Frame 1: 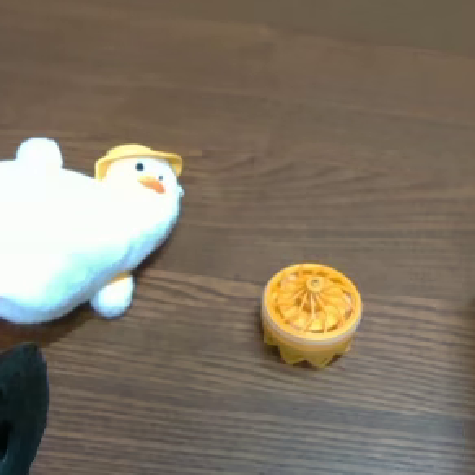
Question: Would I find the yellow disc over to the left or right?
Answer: Right

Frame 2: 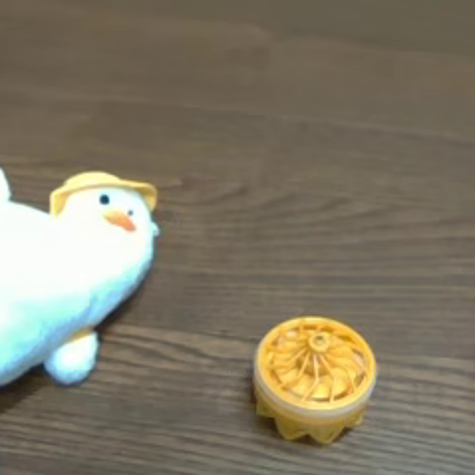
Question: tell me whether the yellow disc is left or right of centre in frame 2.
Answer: Right

